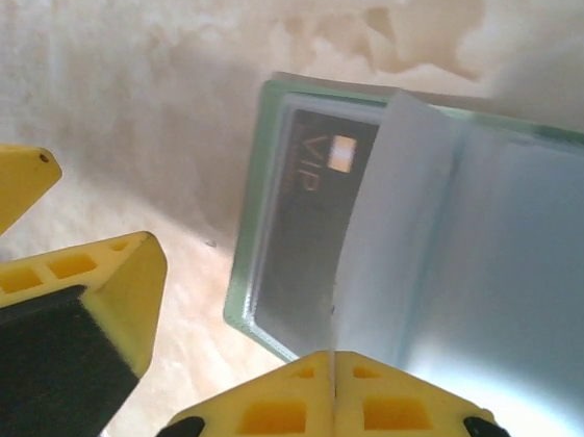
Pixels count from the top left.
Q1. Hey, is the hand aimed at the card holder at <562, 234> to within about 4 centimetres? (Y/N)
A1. N

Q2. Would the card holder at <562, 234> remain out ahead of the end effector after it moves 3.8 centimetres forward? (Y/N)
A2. N

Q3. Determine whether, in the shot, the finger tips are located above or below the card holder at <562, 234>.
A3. below

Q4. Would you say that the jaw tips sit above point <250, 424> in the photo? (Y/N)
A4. Y

